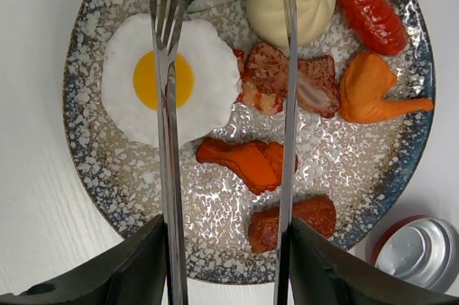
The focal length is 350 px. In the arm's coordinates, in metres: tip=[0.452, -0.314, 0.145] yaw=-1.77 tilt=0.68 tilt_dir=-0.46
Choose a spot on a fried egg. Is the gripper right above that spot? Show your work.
Fried egg: at (206, 63)
Spot straight below the gripper: (197, 171)
Gap right in the picture ≈ 0.003 m
Gap up in the picture ≈ 0.076 m
Picture right, in the arm's axes = (cos(yaw), sin(yaw)) = (cos(-1.77), sin(-1.77)) = (-0.198, -0.980)
Picture up, in the arm's axes = (-sin(yaw), cos(yaw)) = (0.980, -0.198)
Move = gap right × picture right + gap up × picture up = 0.003 × (-0.198, -0.980) + 0.076 × (0.980, -0.198) = (0.074, -0.018) m
Goal = tip + move = (0.452, -0.314) + (0.074, -0.018) = (0.526, -0.332) m
Distance to move = √(0.074² + (-0.018)²) = 0.076 m
Lined up (within 0.02 m)? 0.076 ≥ 0.02, so no
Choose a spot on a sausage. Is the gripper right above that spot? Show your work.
Sausage: at (371, 16)
Spot straight below the gripper: (197, 171)
Gap right in the picture ≈ 0.115 m
Gap up in the picture ≈ 0.111 m
Picture right, in the arm's axes = (cos(yaw), sin(yaw)) = (cos(-1.77), sin(-1.77)) = (-0.198, -0.980)
Picture up, in the arm's axes = (-sin(yaw), cos(yaw)) = (0.980, -0.198)
Move = gap right × picture right + gap up × picture up = 0.115 × (-0.198, -0.980) + 0.111 × (0.980, -0.198) = (0.086, -0.135) m
Goal = tip + move = (0.452, -0.314) + (0.086, -0.135) = (0.538, -0.449) m
Distance to move = √(0.086² + (-0.135)²) = 0.160 m
Lined up (within 0.02 m)? 0.160 ≥ 0.02, so no
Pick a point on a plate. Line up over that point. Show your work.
Plate: at (362, 165)
Spot straight below the gripper: (197, 171)
Gap right in the picture ≈ 0.135 m
Gap up in the picture ≈ 0.003 m
Picture right, in the arm's axes = (cos(yaw), sin(yaw)) = (cos(-1.77), sin(-1.77)) = (-0.198, -0.980)
Picture up, in the arm's axes = (-sin(yaw), cos(yaw)) = (0.980, -0.198)
Move = gap right × picture right + gap up × picture up = 0.135 × (-0.198, -0.980) + 0.003 × (0.980, -0.198) = (-0.024, -0.133) m
Goal = tip + move = (0.452, -0.314) + (-0.024, -0.133) = (0.428, -0.447) m
Distance to move = √((-0.024)² + (-0.133)²) = 0.135 m
Lined up before moving (within 0.02 m)? 0.135 ≥ 0.02, so no
